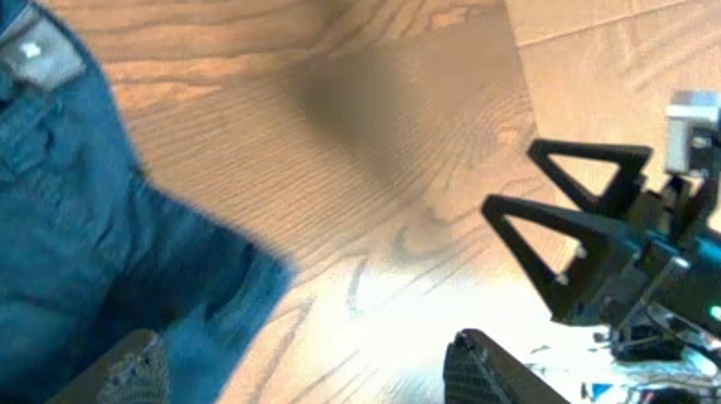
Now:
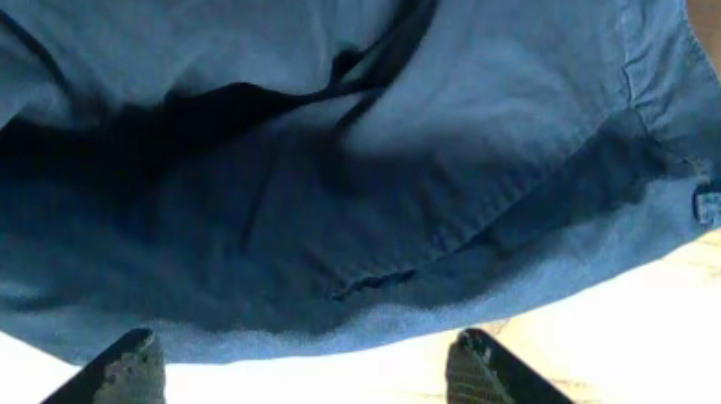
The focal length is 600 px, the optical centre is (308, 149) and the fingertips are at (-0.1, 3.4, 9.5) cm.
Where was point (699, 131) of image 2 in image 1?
[195, 254]
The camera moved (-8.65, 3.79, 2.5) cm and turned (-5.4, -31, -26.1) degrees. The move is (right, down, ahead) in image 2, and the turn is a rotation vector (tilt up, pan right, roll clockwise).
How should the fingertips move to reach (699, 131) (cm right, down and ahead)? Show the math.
Match in image 1: (195, 254)
Lens distortion: small
Without the rotation = (195, 254) rotated by (5.4, 31, 26.1) degrees = (494, 213)
Shift in x = 494 − 699 = -205 px
Pixels from centre = 494 − 308 = 186 px
Depth = (focal length × move right − pixels from centre × move ahead) ÷ shift = (600 × (-8.65) − 186 × 2.5) ÷ (-205) = (-5190 − 465) ÷ (-205) = -5655 ÷ (-205) = 27.6 cm
Right of the camera ≈ 18.2 cm
Down from the camera ≈ -0.9 cm
From the fingertips = (right, down, depth) − fingertips = (18.2, -0.9, 27.6) − (-0.1, 3.4, 9.5) = (18.3, -4.3, 18.1) cm
Between the fingers? no
